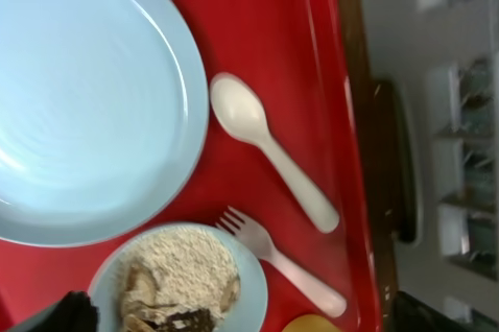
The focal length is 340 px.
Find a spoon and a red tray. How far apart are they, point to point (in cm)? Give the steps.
Spoon: pixel (235, 100), depth ~ 24.6 cm
Red tray: pixel (267, 41), depth ~ 25.6 cm
Offset in the image plane ~ 5.4 cm
Depth offset = 25.6 - 24.6 = 1.0 cm
Straight-line distance = sqrt(offset in the image plane**2 + depth offset**2) = sqrt(5.4**2 + 1.0**2) = 5.5 cm
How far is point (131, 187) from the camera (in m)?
0.243
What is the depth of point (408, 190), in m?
0.296
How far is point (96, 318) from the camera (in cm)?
9.8
